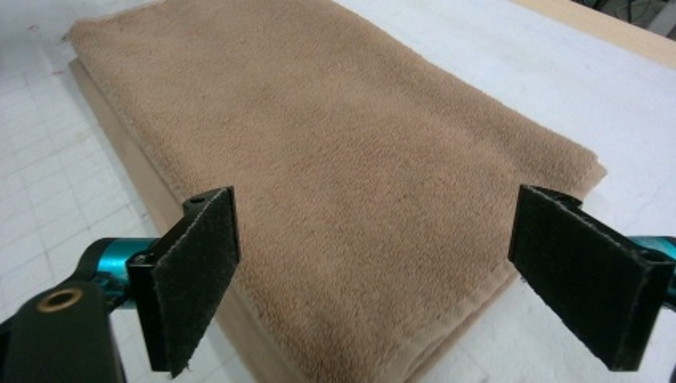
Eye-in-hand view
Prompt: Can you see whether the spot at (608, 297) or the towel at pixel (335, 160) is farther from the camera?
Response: The towel at pixel (335, 160).

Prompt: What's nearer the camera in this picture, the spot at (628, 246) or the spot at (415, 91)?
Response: The spot at (628, 246).

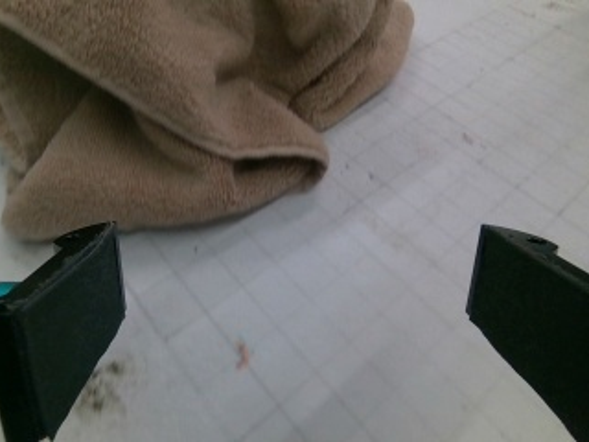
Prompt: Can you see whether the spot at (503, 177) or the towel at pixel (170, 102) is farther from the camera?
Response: The spot at (503, 177).

